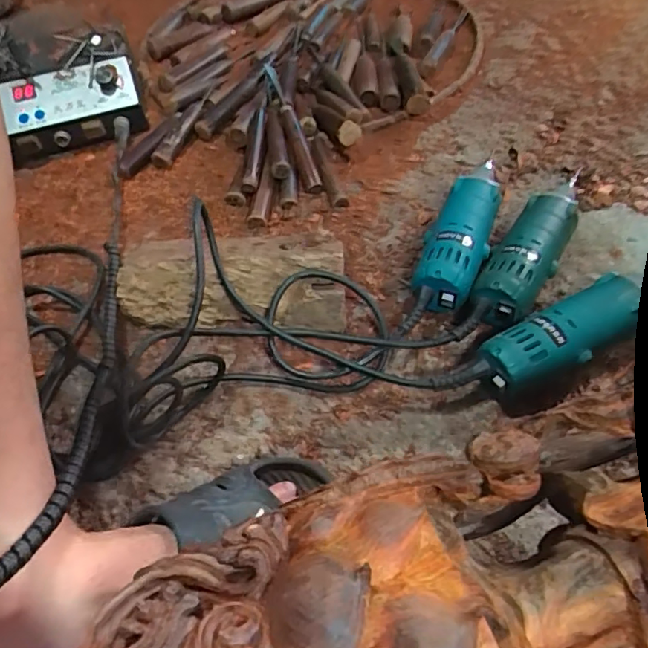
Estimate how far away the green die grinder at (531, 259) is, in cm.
50.9
